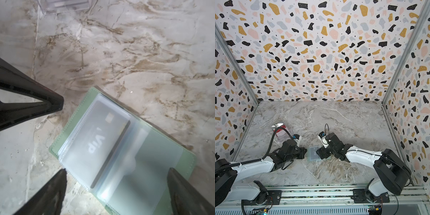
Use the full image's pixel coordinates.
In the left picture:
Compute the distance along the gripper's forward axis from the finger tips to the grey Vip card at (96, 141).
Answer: The approach depth from the fingertips to the grey Vip card at (96, 141) is about 5.4 centimetres.
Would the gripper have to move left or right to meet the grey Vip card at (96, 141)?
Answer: Relative to the end effector, the grey Vip card at (96, 141) falls on the left.
